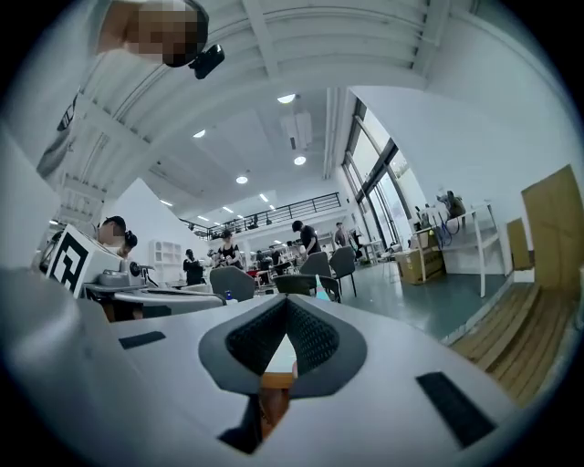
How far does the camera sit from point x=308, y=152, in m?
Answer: It's about 5.57 m away.
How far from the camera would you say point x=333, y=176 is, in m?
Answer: Somewhere near 6.63 m.
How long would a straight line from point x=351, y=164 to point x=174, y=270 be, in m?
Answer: Approximately 6.88 m.
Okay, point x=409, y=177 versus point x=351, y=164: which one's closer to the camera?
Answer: The nearer one is point x=409, y=177.
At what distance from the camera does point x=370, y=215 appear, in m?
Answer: 4.47 m.
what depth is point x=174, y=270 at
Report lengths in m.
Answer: It's roughly 3.29 m from the lens.
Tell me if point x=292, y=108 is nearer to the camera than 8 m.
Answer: yes
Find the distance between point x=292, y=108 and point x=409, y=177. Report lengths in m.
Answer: About 3.89 m apart.
